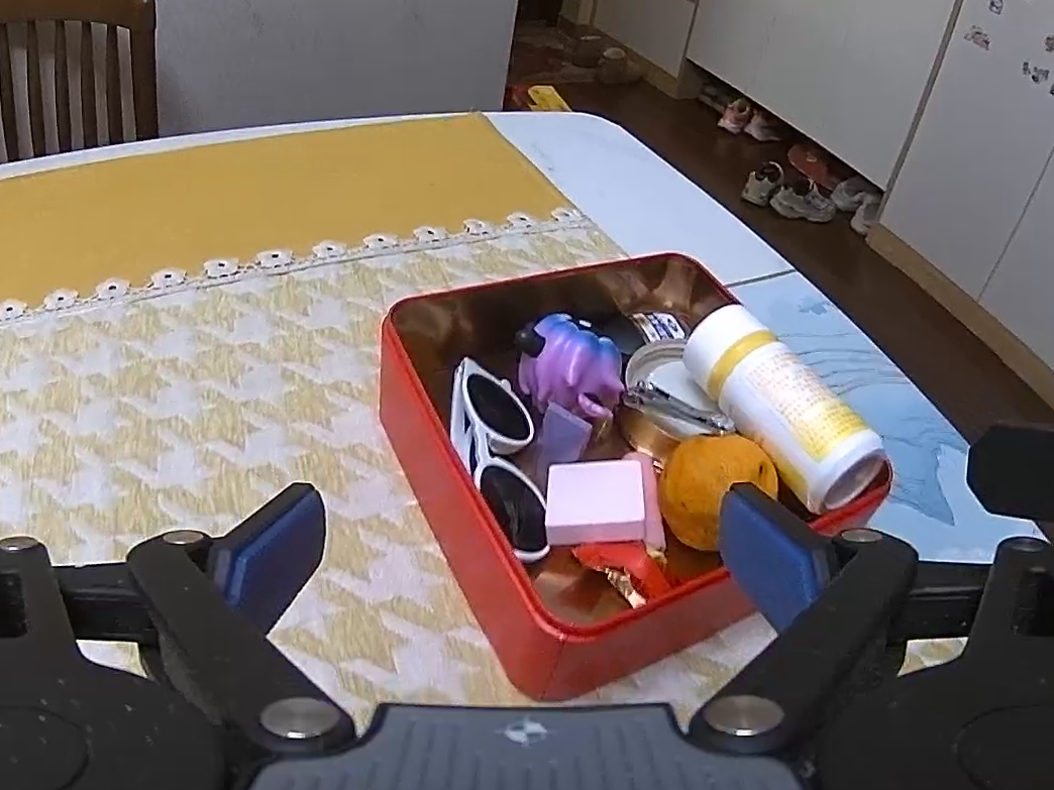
Query: How wide do my fingers need to spread to hold the pink block seen at (x=595, y=499)? Use mm. Answer in JSON.
Result: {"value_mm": 41}
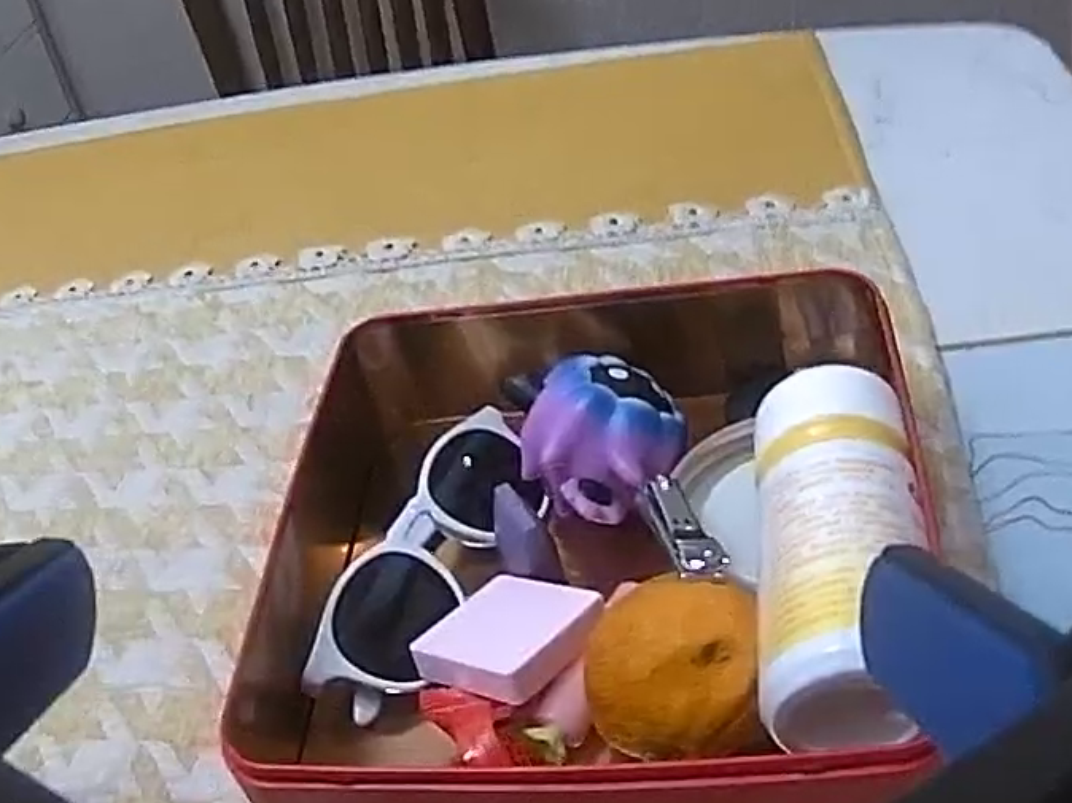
Query: How wide do my fingers need to spread to hold the purple toy seen at (x=600, y=430)? Use mm. Answer in JSON.
Result: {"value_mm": 43}
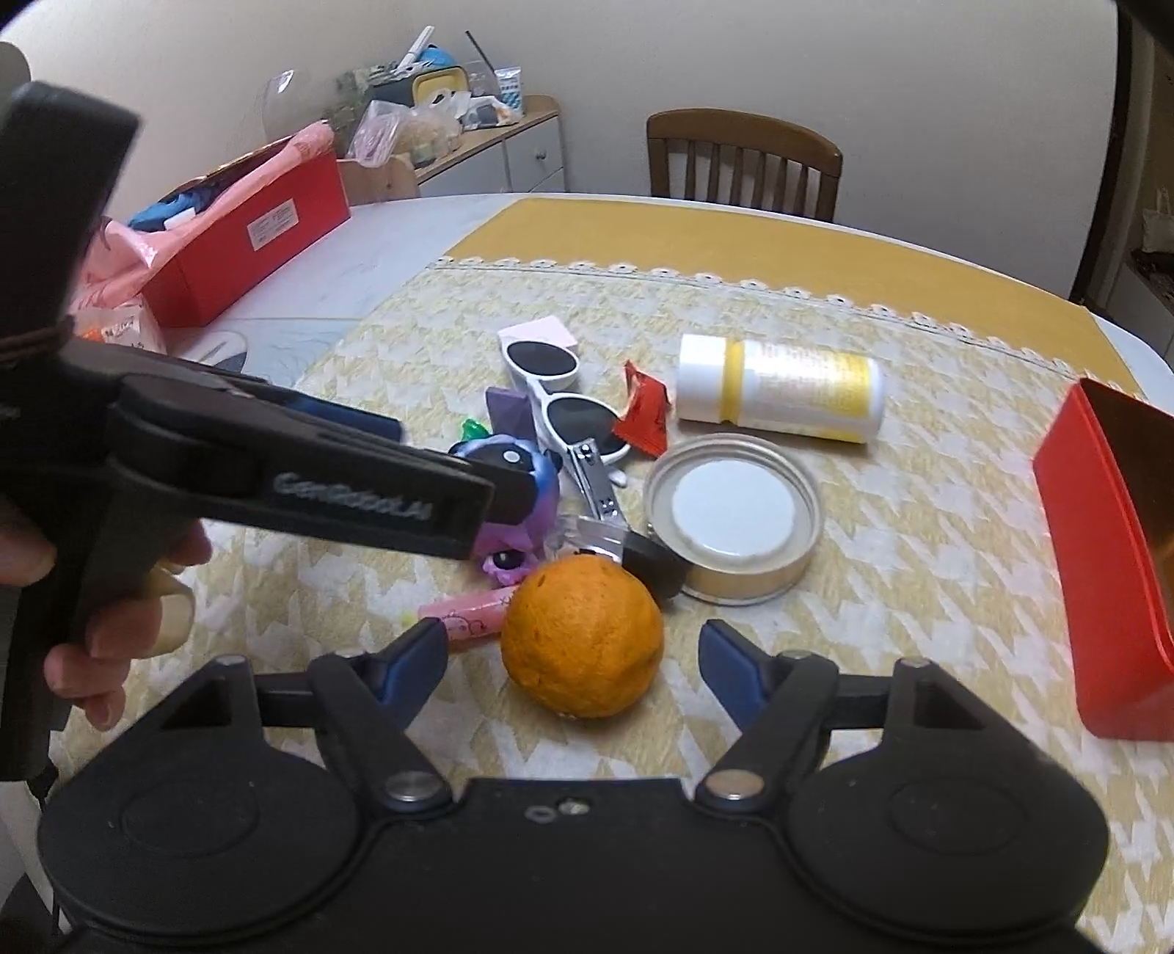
Query: How wide do my fingers need to spread to hold the orange? Use mm. Answer in JSON.
Result: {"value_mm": 51}
